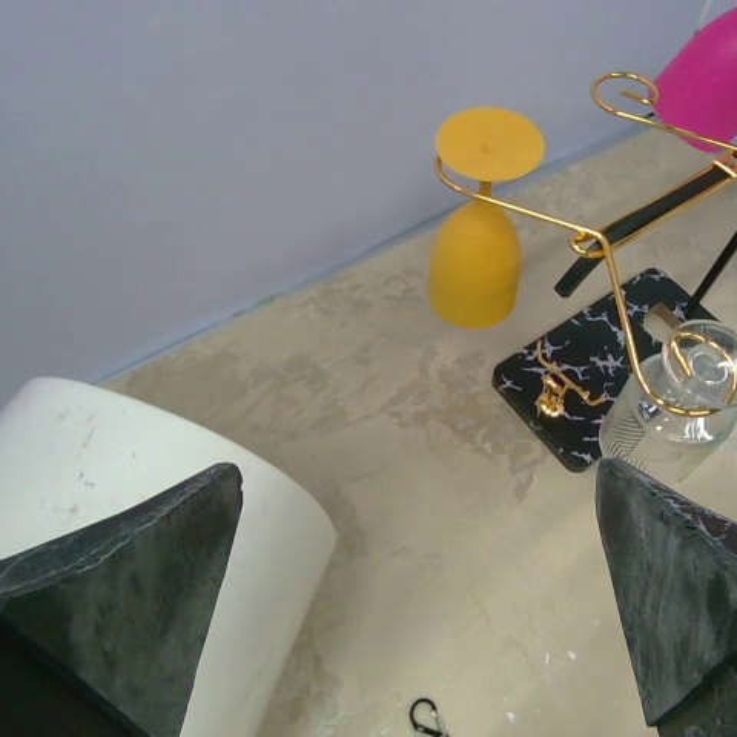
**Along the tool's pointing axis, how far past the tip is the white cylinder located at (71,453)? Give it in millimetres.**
97 millimetres

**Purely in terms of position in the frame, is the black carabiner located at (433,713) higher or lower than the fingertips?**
lower

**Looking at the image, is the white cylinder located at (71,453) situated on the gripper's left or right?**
left

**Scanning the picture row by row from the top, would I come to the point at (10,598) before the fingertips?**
no

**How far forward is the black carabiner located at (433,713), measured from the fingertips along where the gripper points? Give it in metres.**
0.038 metres

